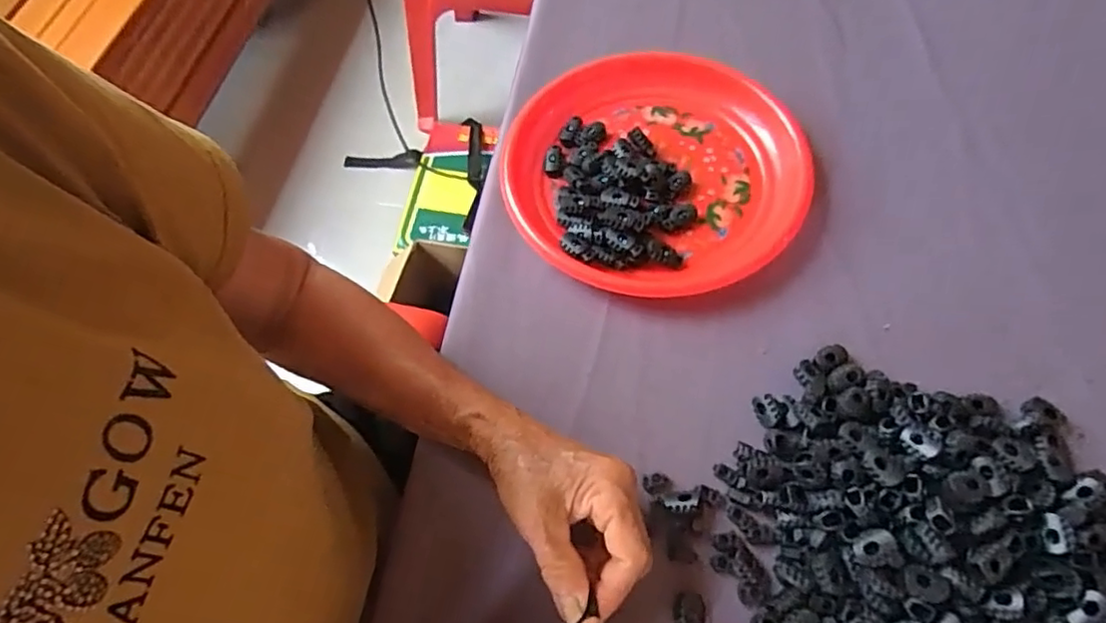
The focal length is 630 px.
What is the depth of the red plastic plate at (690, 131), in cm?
47.7
